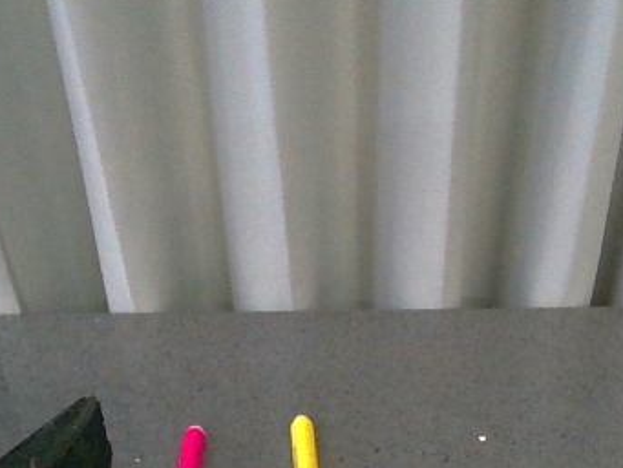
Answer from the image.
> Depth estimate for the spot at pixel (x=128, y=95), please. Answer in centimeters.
59.3 centimeters
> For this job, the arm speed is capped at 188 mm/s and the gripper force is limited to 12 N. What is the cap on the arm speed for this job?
The arm speed is capped at 188 mm/s.
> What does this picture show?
A speckled grey surface lies in front of a pale pleated curtain, with the ends of a pink and a yellow stick-like object and a dark angular shape at the bottom edge.
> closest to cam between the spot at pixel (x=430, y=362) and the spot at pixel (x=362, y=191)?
the spot at pixel (x=430, y=362)
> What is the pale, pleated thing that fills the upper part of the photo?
A curtain
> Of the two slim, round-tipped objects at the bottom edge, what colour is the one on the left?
It is bright pink.
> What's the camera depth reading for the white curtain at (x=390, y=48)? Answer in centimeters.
59.4 centimeters
